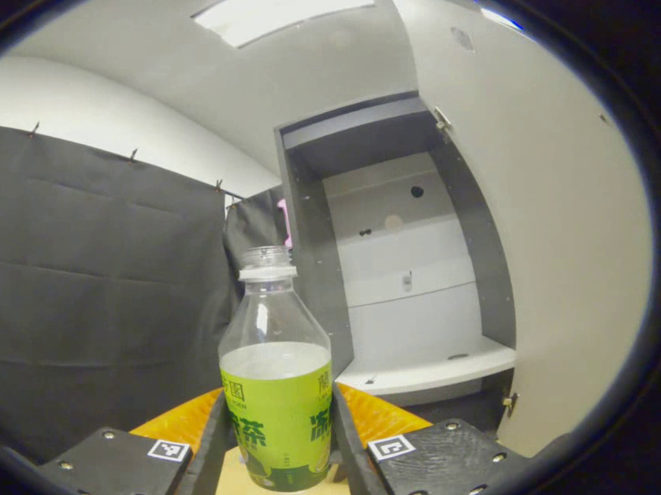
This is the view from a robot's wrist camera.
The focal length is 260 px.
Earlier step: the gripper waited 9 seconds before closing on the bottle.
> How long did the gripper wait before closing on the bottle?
9 seconds
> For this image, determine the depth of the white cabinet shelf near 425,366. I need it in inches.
18.6 inches
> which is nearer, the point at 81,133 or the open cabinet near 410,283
The open cabinet near 410,283
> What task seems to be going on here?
Holding a bottle near an open cabinet
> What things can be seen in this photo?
A clear bottle with a green label, gripper jaws, an open cabinet, a dark curtain and a ceiling light.
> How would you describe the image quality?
It is a bright wide-angle fisheye view with dark corners and slightly soft detail.
